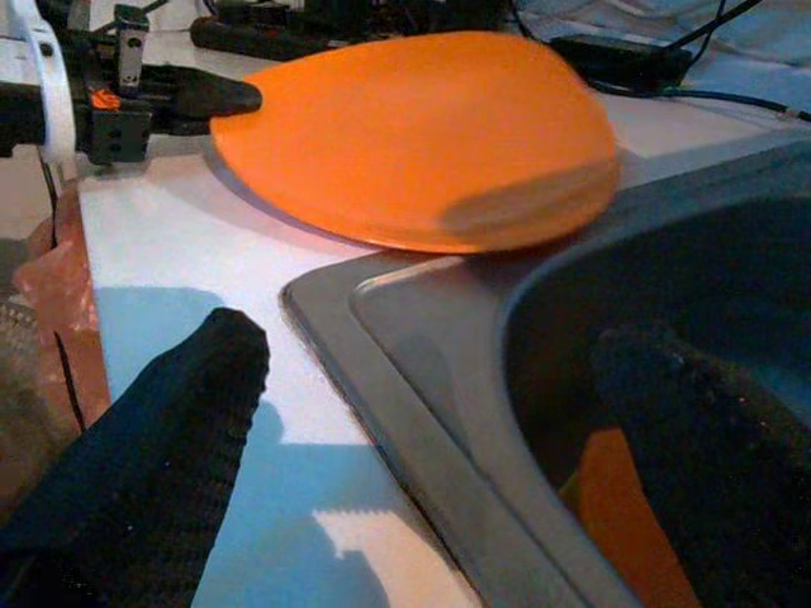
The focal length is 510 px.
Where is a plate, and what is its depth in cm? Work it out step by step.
Pixel: (418, 133)
Edge pixels: (226, 166), (611, 128)
Apparent size = √((611 - 226)² + (166 - 128)²) = 387 px
True size ≈ 23.5 cm
Depth = focal length × true size / apparent size = 510 × 23.5 / 387 = 31.0 cm
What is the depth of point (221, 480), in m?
0.08
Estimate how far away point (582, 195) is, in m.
0.28
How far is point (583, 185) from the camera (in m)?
0.28
